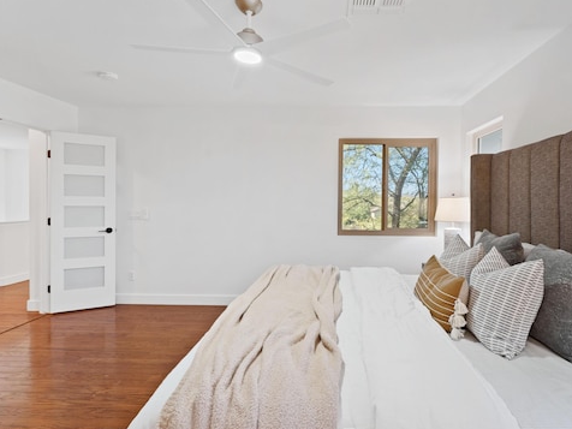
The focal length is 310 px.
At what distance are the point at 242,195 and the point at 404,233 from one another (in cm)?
205

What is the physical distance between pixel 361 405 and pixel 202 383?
53 cm

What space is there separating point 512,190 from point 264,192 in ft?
8.53

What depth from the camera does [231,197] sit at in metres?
3.97

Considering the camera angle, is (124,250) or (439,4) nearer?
(439,4)

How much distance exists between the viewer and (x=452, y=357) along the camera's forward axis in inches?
45.3

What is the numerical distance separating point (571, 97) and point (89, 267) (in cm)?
481

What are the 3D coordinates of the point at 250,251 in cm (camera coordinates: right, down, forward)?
(-41, 45, 396)

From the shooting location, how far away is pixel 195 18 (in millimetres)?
1987

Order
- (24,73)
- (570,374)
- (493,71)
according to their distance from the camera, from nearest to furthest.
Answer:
1. (570,374)
2. (493,71)
3. (24,73)

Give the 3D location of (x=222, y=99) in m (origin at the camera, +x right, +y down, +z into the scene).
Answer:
(-0.69, -1.31, 3.61)

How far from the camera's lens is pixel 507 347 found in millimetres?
1262

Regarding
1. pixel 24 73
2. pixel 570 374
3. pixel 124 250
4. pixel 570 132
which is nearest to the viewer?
pixel 570 374

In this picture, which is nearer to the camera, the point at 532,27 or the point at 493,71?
the point at 532,27

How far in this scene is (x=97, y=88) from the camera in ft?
11.3

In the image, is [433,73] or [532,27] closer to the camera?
[532,27]

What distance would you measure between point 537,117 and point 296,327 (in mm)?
2278

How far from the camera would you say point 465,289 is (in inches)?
61.2

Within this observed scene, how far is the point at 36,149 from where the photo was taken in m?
3.98

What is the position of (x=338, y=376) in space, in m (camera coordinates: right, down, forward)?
(0.19, 0.57, 1.11)

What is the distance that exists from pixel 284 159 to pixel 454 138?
2.07 meters

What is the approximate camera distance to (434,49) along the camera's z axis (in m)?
2.23

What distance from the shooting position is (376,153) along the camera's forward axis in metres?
3.74
